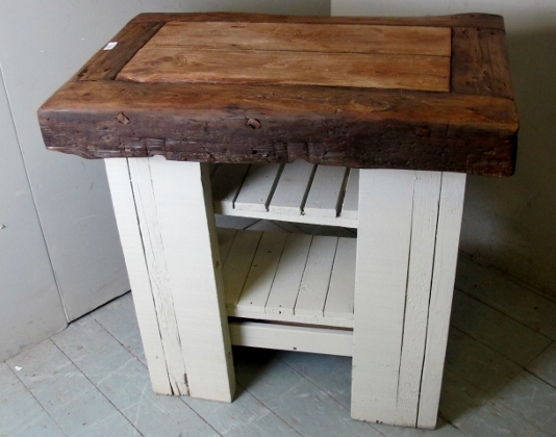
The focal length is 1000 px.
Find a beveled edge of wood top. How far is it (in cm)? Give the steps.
Location: (284, 127)
Endpoints: (39, 114), (513, 135)
Size in the image = √((513 - 39)² + (135 - 114)²) = 474 px
Real size ≈ 93.5 cm
Distance from the camera = focal length × real size / size in the image = 1000 × 93.5 / 474 = 197.3 cm
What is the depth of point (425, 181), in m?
2.01
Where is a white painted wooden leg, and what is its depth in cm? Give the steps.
Location: (404, 292)
Endpoints: (392, 423), (412, 172)
Size in the image = √((412 - 392)² + (423 - 172)²) = 252 px
Real size ≈ 54.6 cm
Distance from the camera = focal length × real size / size in the image = 1000 × 54.6 / 252 = 216.7 cm
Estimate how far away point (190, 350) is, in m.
2.38
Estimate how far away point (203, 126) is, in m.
1.97
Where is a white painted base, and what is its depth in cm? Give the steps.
Location: (294, 280)
Endpoints: (125, 252), (450, 305)
Size in the image = √((450 - 125)² + (305 - 252)²) = 329 px
Real size ≈ 74.5 cm
Distance from the camera = focal length × real size / size in the image = 1000 × 74.5 / 329 = 226.4 cm
